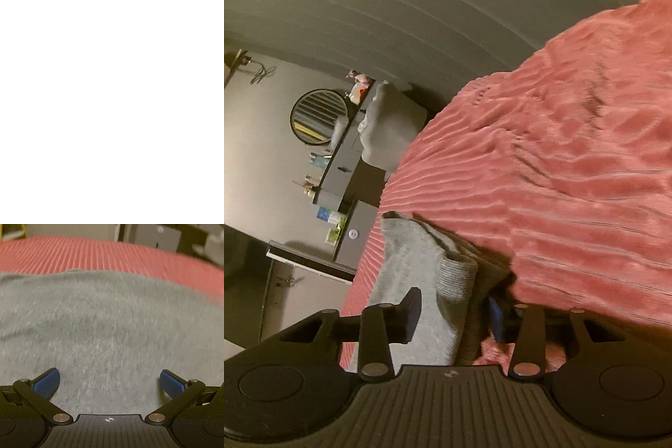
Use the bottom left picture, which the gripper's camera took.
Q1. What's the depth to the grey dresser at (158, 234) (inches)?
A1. 50.6 in

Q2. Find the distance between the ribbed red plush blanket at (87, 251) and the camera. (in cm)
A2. 44.0 cm

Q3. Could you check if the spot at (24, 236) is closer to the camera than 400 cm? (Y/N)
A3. Y

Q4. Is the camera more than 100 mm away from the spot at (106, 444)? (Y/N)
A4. N

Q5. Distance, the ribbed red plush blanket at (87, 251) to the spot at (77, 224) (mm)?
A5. 1598 mm

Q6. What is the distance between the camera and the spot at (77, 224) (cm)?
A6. 158.6 cm

